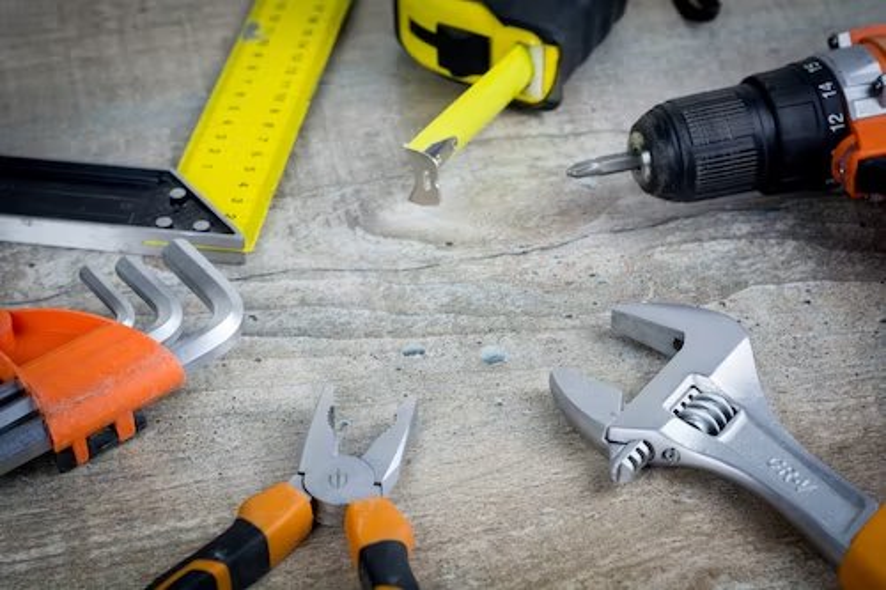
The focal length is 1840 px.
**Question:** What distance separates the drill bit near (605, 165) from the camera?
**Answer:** about 79.6 cm

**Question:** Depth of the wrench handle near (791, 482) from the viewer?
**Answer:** about 67.7 cm

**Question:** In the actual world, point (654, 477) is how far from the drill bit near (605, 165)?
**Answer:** about 15.7 cm

